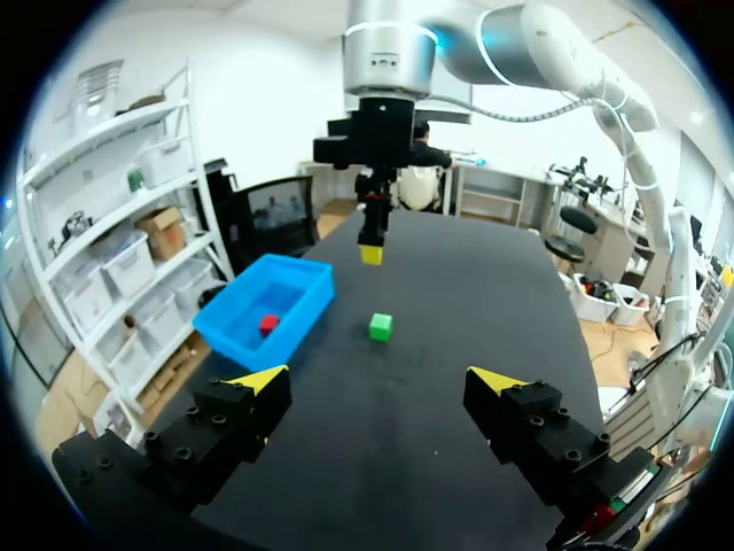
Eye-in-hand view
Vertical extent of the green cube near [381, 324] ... 3.0 cm
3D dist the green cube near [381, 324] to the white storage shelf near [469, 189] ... 266.5 cm
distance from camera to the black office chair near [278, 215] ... 115.3 cm
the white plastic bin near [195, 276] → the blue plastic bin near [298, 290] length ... 134.5 cm
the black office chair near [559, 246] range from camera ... 123.9 cm
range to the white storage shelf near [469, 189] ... 254.1 cm
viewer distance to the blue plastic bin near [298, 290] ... 48.8 cm
